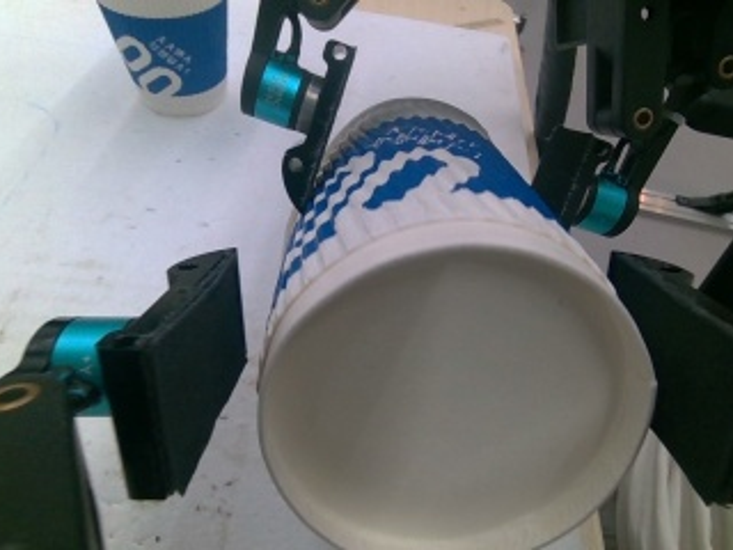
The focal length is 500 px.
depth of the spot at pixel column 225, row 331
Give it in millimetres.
I'd say 95 mm.
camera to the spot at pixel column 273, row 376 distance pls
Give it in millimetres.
The depth is 67 mm.
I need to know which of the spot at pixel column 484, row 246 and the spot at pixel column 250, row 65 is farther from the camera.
That's the spot at pixel column 250, row 65.
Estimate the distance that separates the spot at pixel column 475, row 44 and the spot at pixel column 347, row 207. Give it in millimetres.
Approximately 408 mm.
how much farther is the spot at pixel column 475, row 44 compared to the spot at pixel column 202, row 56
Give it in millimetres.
Close to 126 mm.
